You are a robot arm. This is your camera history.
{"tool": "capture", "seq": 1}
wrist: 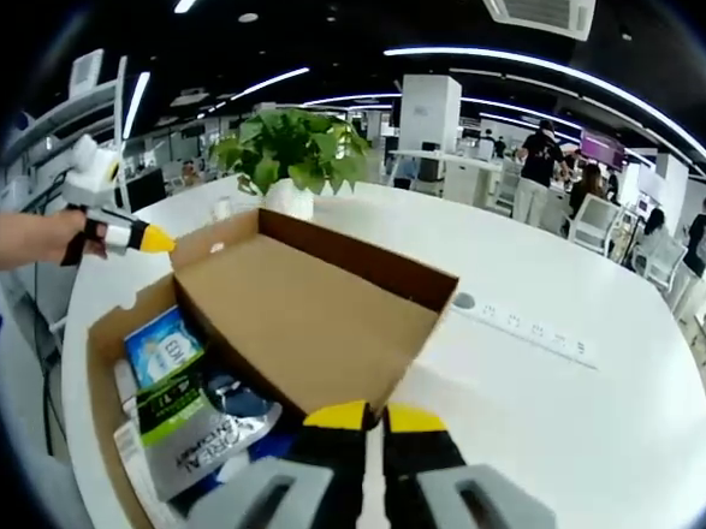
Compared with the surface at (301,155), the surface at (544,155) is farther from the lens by 127 cm.
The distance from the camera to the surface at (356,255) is 24 cm.
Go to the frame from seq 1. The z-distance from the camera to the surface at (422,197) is 90 cm.
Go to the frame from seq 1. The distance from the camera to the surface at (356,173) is 54 cm.
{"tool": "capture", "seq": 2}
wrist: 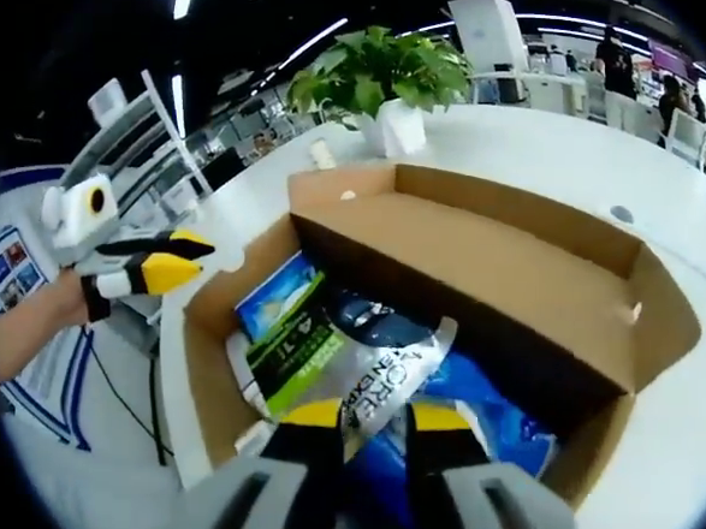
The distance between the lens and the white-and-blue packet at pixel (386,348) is 13 cm.
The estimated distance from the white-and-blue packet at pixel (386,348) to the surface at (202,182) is 206 cm.
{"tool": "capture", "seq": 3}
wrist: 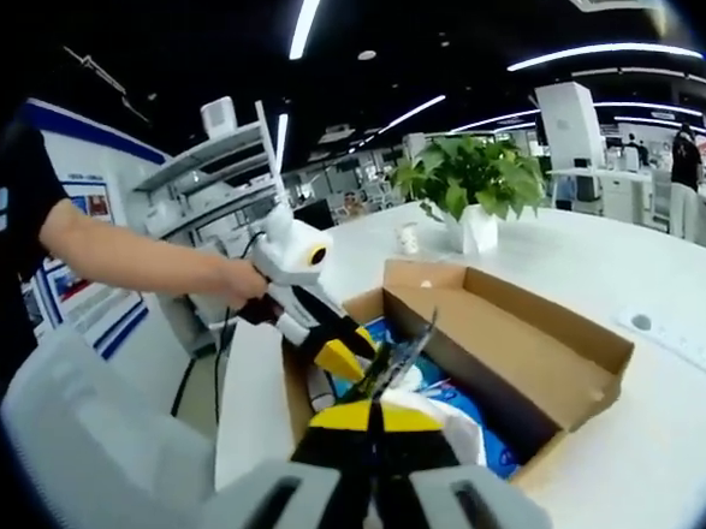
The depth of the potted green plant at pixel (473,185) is 50 cm.
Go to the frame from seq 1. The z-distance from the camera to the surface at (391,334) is 18 cm.
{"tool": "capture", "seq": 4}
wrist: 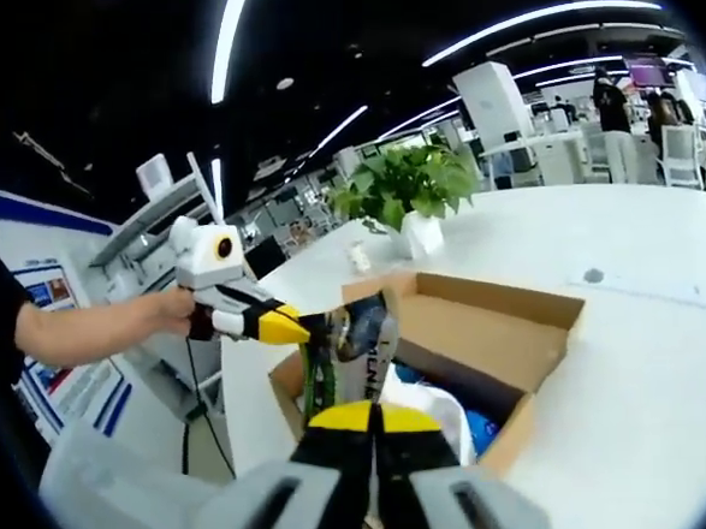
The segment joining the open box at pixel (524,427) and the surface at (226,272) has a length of 32 cm.
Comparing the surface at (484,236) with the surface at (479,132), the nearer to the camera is the surface at (484,236).
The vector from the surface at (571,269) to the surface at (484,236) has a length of 30 cm.
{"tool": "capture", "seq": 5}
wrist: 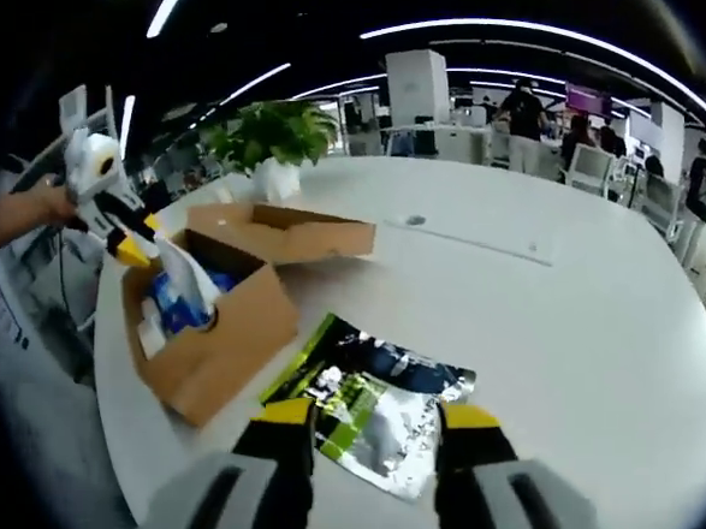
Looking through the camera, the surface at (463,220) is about 43 cm away.
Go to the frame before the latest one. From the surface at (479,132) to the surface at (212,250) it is 559 cm.
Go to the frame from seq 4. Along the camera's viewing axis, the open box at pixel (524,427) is 12 cm out.
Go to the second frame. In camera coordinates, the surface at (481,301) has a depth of 10 cm.
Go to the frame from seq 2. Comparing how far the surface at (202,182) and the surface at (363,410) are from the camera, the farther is the surface at (202,182).
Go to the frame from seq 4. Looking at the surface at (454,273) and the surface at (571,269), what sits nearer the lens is the surface at (571,269).
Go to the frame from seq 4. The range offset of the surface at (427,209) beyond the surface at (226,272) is 29 cm.
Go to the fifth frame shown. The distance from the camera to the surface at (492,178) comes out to 66 cm.
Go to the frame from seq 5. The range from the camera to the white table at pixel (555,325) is 20 cm.
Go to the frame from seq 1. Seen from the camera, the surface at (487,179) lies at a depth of 261 cm.
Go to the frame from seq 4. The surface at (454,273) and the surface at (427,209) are 16 cm apart.
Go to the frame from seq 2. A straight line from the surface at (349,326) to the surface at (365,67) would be 45 cm long.
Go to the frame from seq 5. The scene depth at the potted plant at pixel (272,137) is 59 cm.
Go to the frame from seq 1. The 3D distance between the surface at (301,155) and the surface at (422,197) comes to 54 cm.
